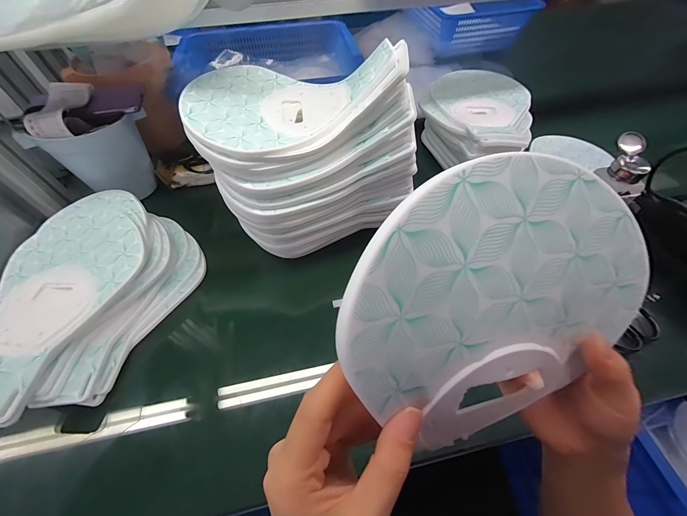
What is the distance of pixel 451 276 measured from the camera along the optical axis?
0.128 meters

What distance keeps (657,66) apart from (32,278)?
1783 mm

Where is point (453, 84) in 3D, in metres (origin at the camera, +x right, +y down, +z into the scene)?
(0.212, -0.335, 0.558)

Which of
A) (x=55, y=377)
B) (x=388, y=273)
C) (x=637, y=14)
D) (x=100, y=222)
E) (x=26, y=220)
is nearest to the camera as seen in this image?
(x=388, y=273)

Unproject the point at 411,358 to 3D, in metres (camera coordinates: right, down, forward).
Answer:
(0.031, 0.045, 0.131)

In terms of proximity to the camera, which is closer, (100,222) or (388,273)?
(388,273)

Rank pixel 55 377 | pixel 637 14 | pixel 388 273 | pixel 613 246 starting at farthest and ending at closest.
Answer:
pixel 637 14 > pixel 55 377 > pixel 613 246 > pixel 388 273

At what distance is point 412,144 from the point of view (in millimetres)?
327

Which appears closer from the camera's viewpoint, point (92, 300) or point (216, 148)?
point (216, 148)

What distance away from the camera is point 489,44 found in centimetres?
81.2

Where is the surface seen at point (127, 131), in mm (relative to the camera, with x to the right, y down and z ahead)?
(-350, -204, 468)

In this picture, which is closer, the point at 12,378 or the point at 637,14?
the point at 12,378

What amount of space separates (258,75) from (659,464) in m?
0.702

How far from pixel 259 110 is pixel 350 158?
0.124 meters

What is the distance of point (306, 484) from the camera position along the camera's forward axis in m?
0.127

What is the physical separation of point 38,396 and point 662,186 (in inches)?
69.42

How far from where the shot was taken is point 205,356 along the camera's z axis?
3.838ft

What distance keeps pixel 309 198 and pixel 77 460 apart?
2.348 feet

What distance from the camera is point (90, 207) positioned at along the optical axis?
17.08 inches

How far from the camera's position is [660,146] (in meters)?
1.172

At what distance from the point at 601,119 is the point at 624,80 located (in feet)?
0.643

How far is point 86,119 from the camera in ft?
1.429

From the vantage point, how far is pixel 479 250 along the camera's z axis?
0.129 metres
